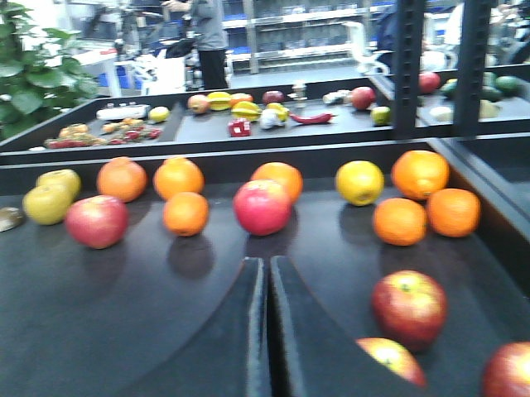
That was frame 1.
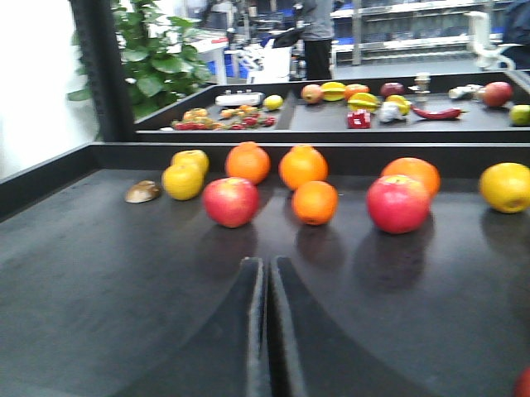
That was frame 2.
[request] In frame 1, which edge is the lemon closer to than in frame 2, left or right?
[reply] right
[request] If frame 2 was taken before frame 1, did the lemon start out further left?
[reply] yes
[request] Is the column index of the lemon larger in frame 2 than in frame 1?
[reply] no
